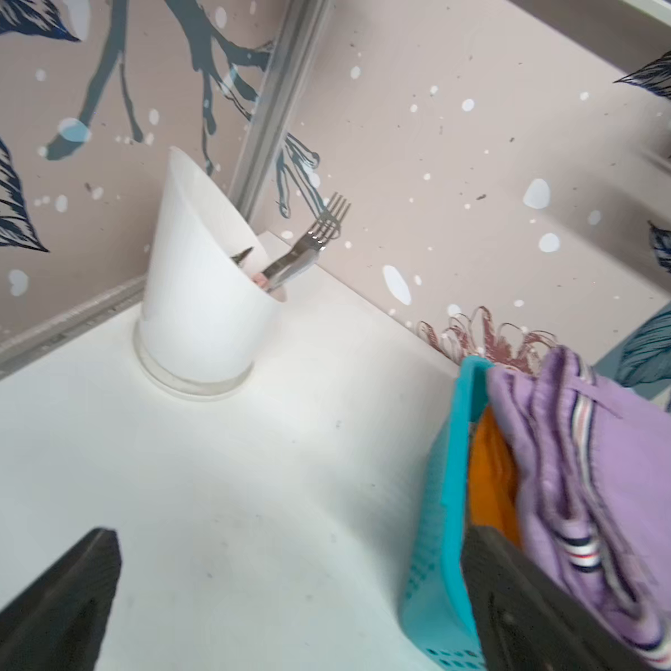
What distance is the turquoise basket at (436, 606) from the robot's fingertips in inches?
7.6
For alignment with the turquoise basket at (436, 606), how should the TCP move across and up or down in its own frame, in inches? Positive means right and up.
(3.4, -6.2)
